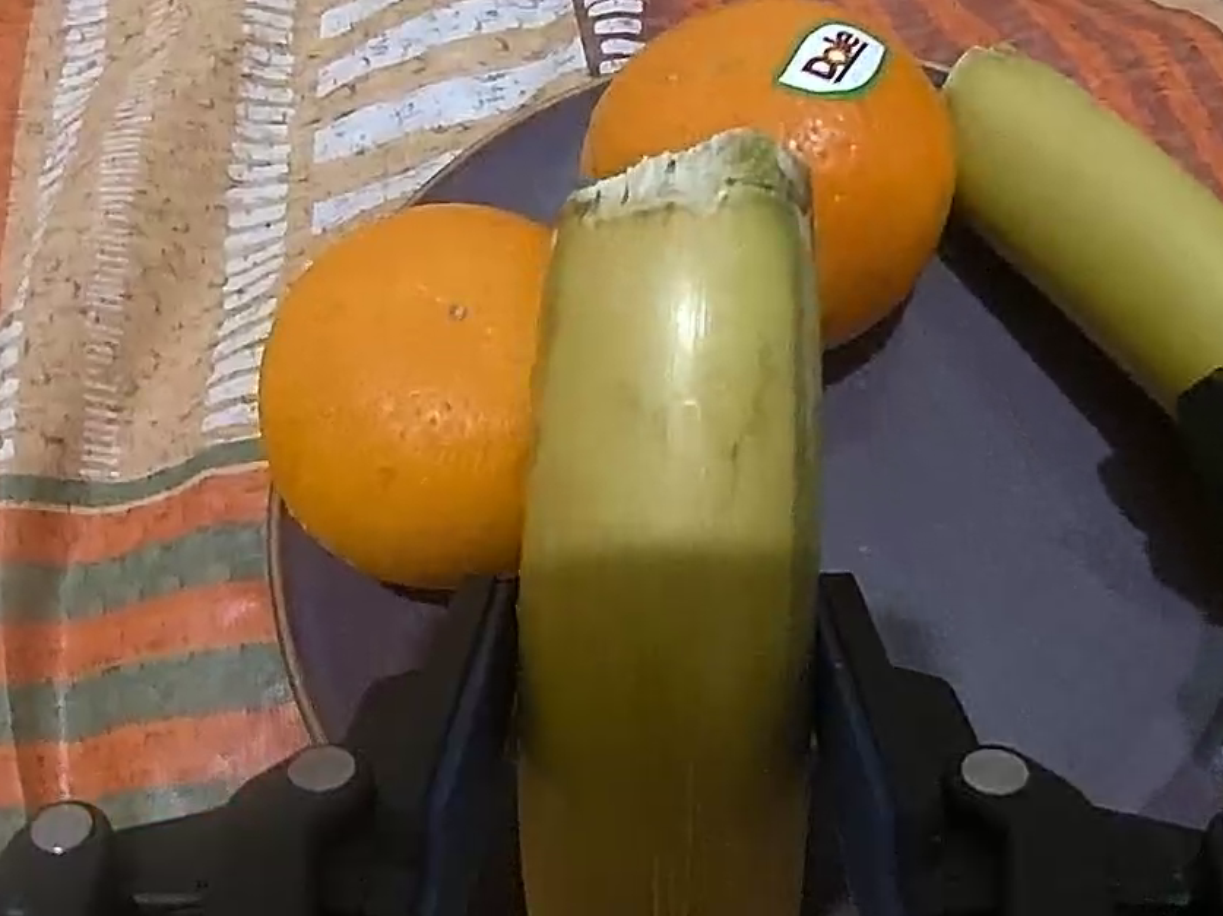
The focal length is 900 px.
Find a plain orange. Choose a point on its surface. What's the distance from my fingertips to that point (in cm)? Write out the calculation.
Where the fingertips would meet: pixel (662, 607), depth ~ 13.1 cm
Plain orange: pixel (406, 396), depth ~ 12.1 cm
Ahead = object depth - fingertip depth = 12.1 - 13.1 = -1.0 cm
Right of the fingertips ~ -3.5 cm
Down from the fingertips ~ -3.1 cm
Distance = sqrt(ahead**2 + right**2 + down**2) = sqrt((-1.0)**2 + (-3.5)**2 + (-3.1)**2) = 4.8 cm
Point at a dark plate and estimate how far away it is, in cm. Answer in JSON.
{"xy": [1027, 542], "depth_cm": 15.2}
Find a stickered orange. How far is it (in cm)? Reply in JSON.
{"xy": [871, 181], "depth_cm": 13.4}
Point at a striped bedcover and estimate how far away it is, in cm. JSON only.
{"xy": [78, 162], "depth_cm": 18.9}
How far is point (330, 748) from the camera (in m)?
0.078
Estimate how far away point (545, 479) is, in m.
0.102
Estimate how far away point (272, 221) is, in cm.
20.2
